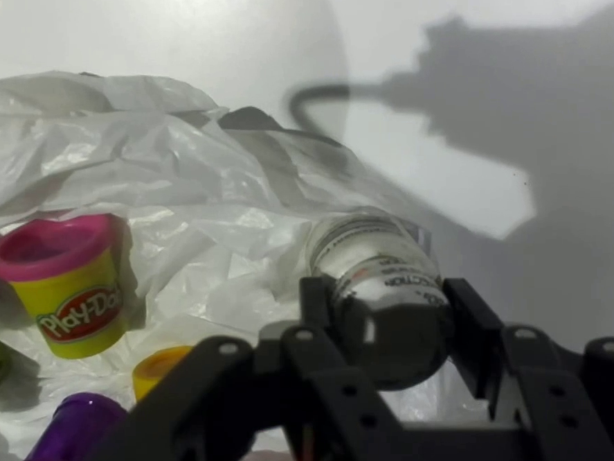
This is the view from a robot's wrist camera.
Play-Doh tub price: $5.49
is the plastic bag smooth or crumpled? crumpled
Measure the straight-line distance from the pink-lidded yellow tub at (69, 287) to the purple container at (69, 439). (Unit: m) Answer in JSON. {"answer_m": 0.098}
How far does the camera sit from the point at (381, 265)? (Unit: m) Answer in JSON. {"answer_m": 0.159}
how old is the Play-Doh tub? Can't tell its age from the photo.
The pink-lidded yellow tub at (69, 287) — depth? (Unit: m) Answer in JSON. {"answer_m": 0.211}
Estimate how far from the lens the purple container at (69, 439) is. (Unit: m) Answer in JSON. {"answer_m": 0.257}
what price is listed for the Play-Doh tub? It's listed at $5.49.
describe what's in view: A black gripper is at a cylindrical item with printed text, over a crumpled translucent plastic bag on a white surface, with a yellow Play-Doh tub and other colorful items at the left.
